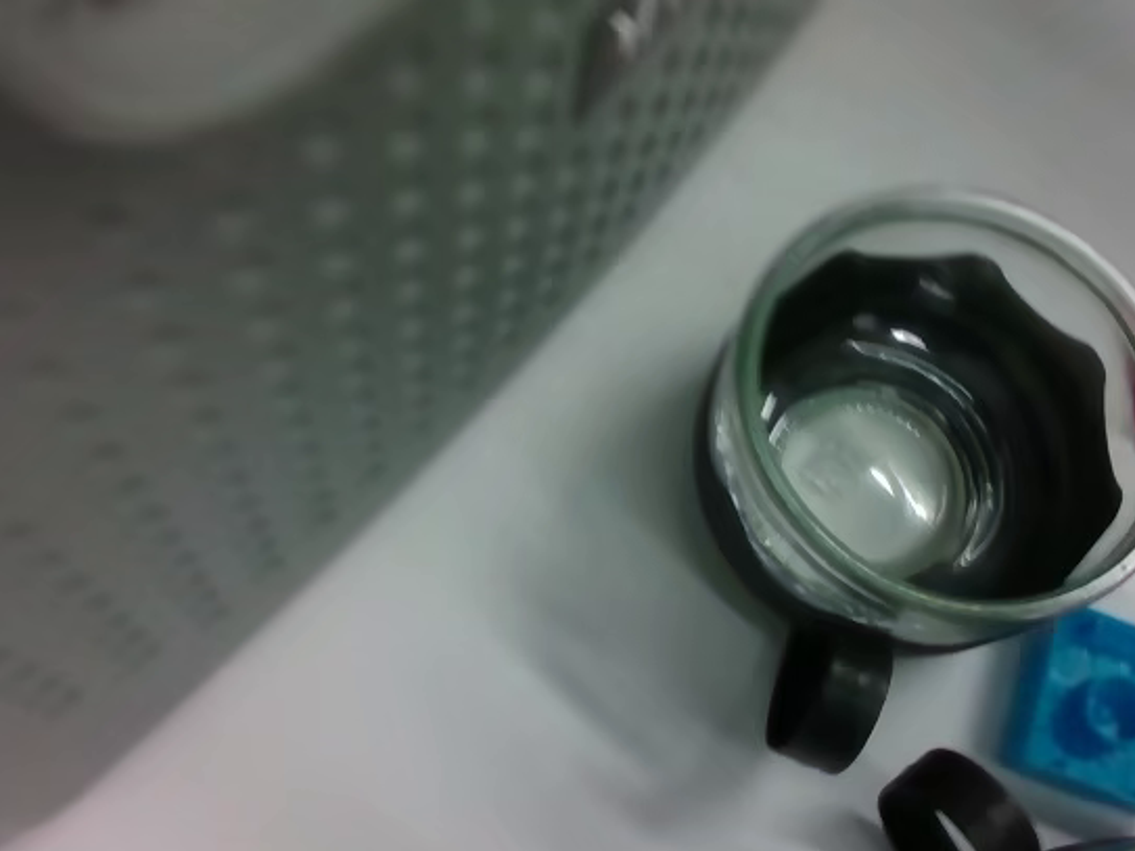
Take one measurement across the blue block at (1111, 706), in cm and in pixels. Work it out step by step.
Actual size ≈ 3.4 cm
Edge pixels: (1090, 800), (1130, 623)
Apparent size = sqrt((1130 - 1090)^2 + (800 - 623)^2) = 181 px
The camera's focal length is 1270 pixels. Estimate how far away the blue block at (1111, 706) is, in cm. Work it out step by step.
Depth = focal length * actual size / apparent size = 1270 * 3.4 / 181 = 23.9 cm
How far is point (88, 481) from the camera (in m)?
0.122
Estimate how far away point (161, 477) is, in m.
0.136
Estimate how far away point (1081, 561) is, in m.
0.213
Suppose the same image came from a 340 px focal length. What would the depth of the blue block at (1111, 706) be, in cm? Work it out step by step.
Depth = focal length * actual size / apparent size = 340 * 3.4 / 181 = 6.4 cm
